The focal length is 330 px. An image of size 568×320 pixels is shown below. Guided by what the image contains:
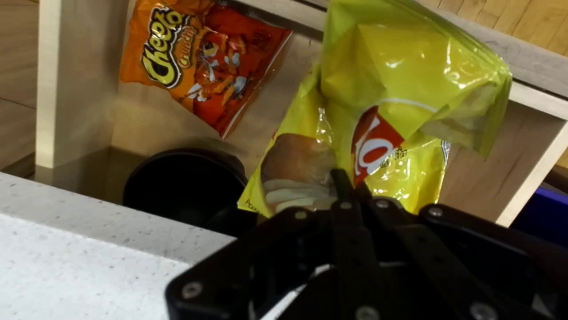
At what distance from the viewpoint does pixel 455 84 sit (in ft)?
0.431

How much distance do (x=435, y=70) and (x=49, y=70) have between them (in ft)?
0.811

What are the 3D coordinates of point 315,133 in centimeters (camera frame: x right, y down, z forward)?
(1.4, -1.3, 16.0)

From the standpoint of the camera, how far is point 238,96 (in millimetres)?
275

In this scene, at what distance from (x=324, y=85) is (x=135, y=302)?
0.183 meters

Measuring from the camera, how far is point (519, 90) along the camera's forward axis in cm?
20.9

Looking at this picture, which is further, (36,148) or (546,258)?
(36,148)

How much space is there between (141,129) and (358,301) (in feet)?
1.004

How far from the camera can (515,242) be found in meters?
0.103

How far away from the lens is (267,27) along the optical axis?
0.256m

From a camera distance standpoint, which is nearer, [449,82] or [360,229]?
[360,229]

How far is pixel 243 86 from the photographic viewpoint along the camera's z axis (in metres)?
0.271

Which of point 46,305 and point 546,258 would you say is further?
point 46,305

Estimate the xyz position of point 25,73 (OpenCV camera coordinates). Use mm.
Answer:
(-339, -112, 423)

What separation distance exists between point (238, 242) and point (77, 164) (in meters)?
0.243

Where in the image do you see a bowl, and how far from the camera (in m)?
[182,187], 0.293 m

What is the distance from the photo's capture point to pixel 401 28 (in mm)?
135

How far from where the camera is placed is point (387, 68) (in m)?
0.133
